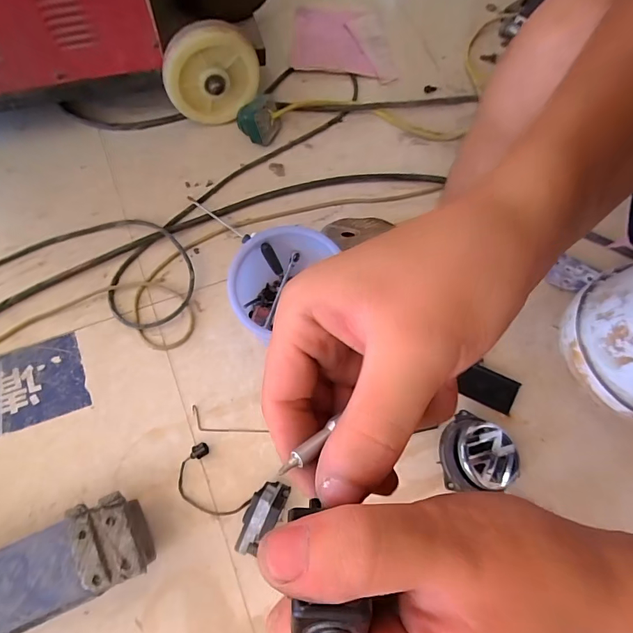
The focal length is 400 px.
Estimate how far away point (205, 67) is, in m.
0.781
